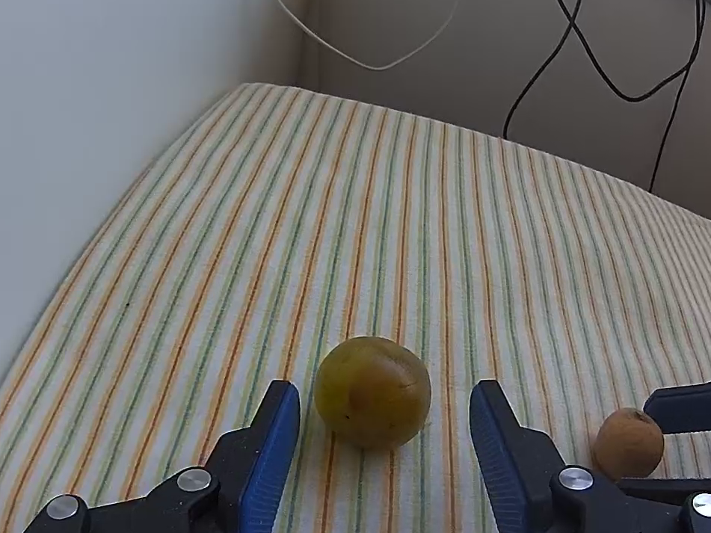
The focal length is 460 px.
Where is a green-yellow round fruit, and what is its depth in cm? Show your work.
Location: (371, 385)
Endpoints: (316, 374), (427, 411)
Size in pixels = √((427 - 316)² + (411 - 374)²) = 117 px
Physical size ≈ 3.3 cm
Distance = focal length × physical size / size in pixels = 460 × 3.3 / 117 = 13.0 cm
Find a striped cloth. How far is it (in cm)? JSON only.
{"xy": [304, 220], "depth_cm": 19.0}
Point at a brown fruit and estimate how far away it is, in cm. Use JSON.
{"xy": [628, 446], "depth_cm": 12.8}
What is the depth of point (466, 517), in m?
0.119
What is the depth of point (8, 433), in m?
0.099
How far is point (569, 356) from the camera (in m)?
0.170
